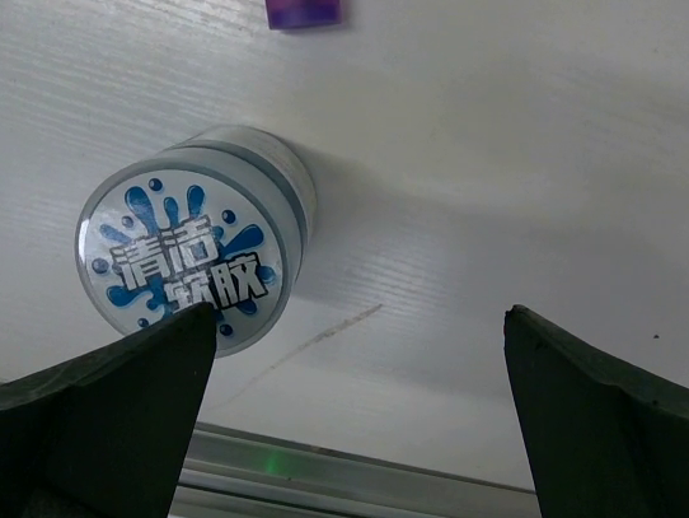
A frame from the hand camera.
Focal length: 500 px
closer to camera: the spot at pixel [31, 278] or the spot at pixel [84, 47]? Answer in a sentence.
Depth-wise, of the spot at pixel [31, 278] and the spot at pixel [84, 47], the nearer is the spot at pixel [84, 47].
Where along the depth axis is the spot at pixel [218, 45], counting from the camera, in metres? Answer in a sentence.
In this image, the depth of the spot at pixel [218, 45] is roughly 0.190 m.
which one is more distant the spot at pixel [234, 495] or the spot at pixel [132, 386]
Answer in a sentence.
Checking the spot at pixel [234, 495] against the spot at pixel [132, 386], the farther from the camera turns out to be the spot at pixel [234, 495].
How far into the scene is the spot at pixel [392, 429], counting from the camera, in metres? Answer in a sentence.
The range from the camera to the spot at pixel [392, 429] is 0.255 m.
